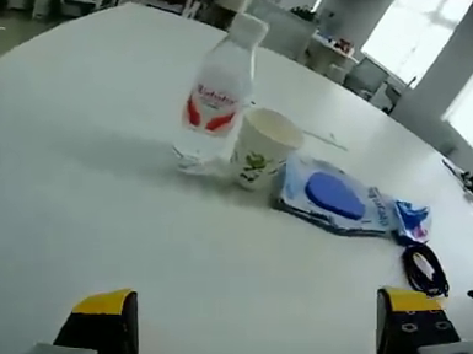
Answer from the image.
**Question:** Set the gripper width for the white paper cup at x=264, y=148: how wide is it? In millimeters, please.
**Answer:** I'd put it at 58 mm.

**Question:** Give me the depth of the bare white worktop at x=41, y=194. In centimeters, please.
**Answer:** Roughly 17.9 cm.

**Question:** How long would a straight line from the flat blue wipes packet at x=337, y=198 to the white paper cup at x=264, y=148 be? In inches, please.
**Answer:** Close to 6.2 in.

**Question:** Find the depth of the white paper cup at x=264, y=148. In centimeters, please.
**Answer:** Its depth is about 26.9 cm.

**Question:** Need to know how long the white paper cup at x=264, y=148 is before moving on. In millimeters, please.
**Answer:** About 98 mm, I think.

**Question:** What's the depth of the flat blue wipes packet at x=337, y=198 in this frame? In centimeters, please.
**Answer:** Estimated at 36.8 cm.

